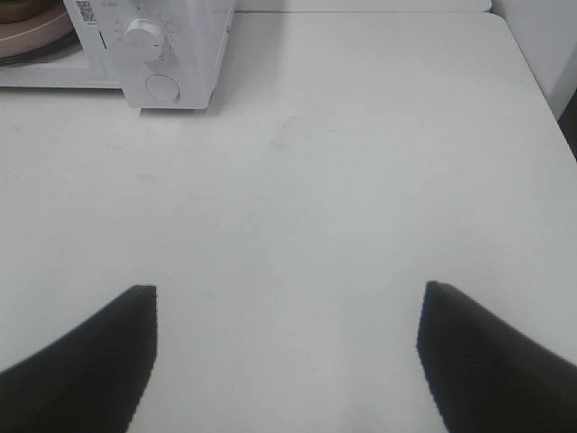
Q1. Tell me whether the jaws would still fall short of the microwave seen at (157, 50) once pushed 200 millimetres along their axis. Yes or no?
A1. Yes.

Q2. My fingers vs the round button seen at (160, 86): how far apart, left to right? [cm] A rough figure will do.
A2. It's 13 centimetres left.

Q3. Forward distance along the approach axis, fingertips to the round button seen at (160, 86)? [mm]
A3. Looks like 412 millimetres.

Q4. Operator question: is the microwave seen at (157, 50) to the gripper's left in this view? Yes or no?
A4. Yes.

